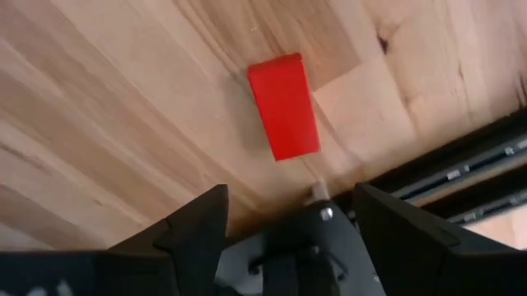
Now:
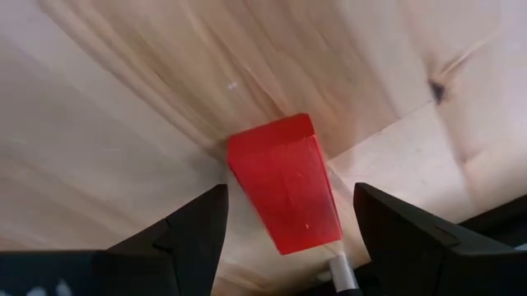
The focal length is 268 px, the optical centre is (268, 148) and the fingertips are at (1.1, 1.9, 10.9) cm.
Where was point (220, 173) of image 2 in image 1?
[240, 94]
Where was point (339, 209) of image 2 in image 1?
[319, 132]
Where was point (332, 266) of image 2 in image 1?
[314, 193]
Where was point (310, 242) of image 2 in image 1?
[297, 151]
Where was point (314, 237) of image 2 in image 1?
[300, 147]
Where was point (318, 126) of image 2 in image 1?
[306, 64]
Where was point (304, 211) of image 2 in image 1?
[294, 127]
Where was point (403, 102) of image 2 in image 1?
[362, 51]
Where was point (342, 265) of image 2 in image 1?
[322, 193]
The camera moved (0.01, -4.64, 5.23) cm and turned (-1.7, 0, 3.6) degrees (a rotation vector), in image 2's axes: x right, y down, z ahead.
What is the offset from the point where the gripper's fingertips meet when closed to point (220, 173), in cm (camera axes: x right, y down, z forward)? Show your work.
In image 1: (240, 94)
Lens distortion: small
Without the rotation = (240, 94) rotated by (1.7, 0, -3.6) degrees = (236, 88)
Parallax in y = 88 - 173 = -85 px
Pixels from centre = 88 - 148 = -60 px
Depth = (focal length × move down - pixels from centre × move ahead) / parallax = (268 × (-4.64) - (-60) × 5.23) / (-85) = (-1243.52 - (-313.8)) / (-85) = -929.72 / (-85) = 10.9 cm
Right of the camera = (x - centre x) × depth / focal length = (220 - 268) × 10.9 / 268 = -2.0 cm
Down from the camera = (y - centre y) × depth / focal length = (173 - 148) × 10.9 / 268 = 1.0 cm
From the fingertips = (right, down, depth) - fingertips = (-2.0, 1.0, 10.9) - (1.1, 1.9, 10.9) = (-3.1, -0.9, 0.0) cm
Is that point where the fingertips would close? maybe
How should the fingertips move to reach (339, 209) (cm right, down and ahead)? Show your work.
In image 1: (319, 132)
Lens distortion: small
Without the rotation = (319, 132) rotated by (1.7, 0, -3.6) degrees = (318, 121)
Parallax in y = 121 - 209 = -88 px
Pixels from centre = 121 - 148 = -27 px
Depth = (focal length × move down - pixels from centre × move ahead) / parallax = (268 × (-4.64) - (-27) × 5.23) / (-88) = (-1243.52 - (-141.21)) / (-88) = -1102.31 / (-88) = 12.5 cm
Right of the camera = (x - centre x) × depth / focal length = (339 - 268) × 12.5 / 268 = 3.3 cm
Down from the camera = (y - centre y) × depth / focal length = (209 - 148) × 12.5 / 268 = 2.8 cm
From the fingertips = (right, down, depth) - fingertips = (3.3, 2.8, 12.5) - (1.1, 1.9, 10.9) = (2.2, 0.9, 1.6) cm
Is that point where the fingertips would close? maybe
